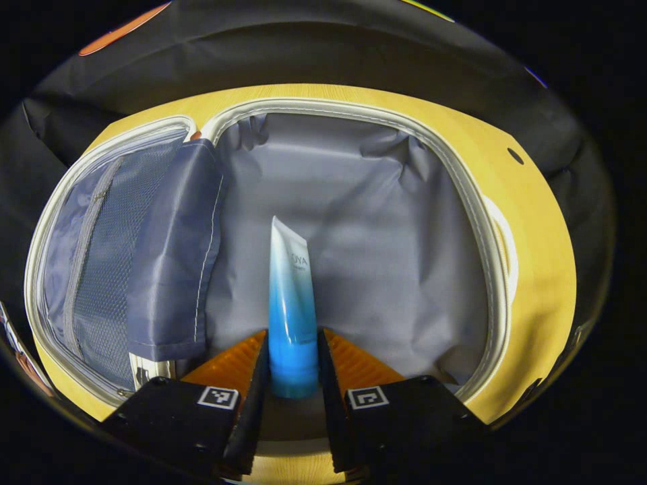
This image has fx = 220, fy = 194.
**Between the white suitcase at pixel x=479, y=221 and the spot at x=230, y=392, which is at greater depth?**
the white suitcase at pixel x=479, y=221

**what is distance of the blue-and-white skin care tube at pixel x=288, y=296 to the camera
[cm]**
Looks like 11.9 centimeters.

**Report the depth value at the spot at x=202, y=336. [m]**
0.103 meters.

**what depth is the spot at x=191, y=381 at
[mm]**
It's roughly 62 millimeters from the lens.

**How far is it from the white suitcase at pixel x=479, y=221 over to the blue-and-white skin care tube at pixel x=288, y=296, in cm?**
14.1 centimeters

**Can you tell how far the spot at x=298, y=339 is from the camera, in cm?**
About 11.2 centimeters.

